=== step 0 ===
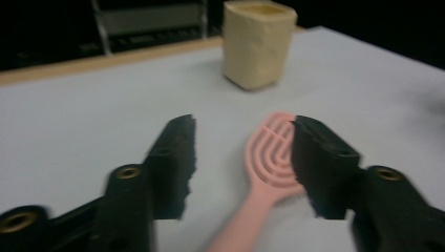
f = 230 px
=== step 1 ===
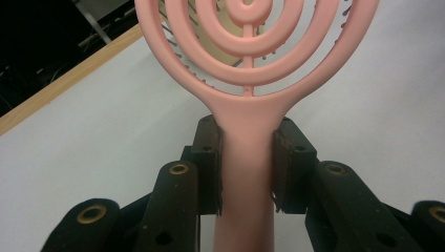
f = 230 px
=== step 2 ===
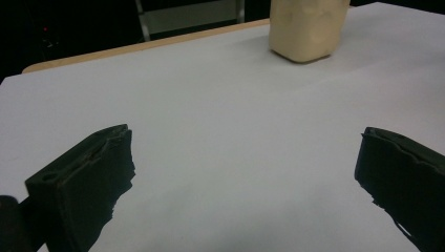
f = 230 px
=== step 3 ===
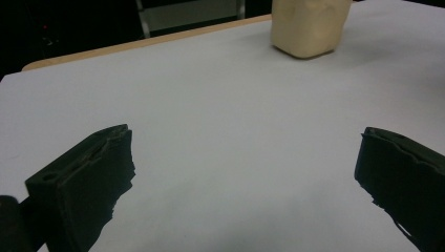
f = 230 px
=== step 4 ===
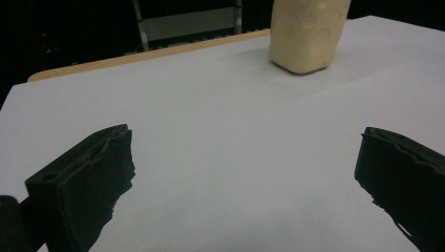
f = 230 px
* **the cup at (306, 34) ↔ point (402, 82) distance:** 157 mm
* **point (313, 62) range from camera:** 334 mm
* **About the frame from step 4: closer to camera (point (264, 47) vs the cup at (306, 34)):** the cup at (306, 34)
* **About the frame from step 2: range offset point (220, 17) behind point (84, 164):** 1733 mm
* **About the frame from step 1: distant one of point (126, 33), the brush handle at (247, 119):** point (126, 33)
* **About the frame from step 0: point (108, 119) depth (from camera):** 290 mm
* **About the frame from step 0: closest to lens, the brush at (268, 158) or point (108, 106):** the brush at (268, 158)
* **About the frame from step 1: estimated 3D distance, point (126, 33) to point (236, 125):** 425 mm
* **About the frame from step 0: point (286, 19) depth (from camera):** 311 mm
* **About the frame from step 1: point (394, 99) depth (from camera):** 181 mm
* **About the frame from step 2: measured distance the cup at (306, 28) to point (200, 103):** 170 mm
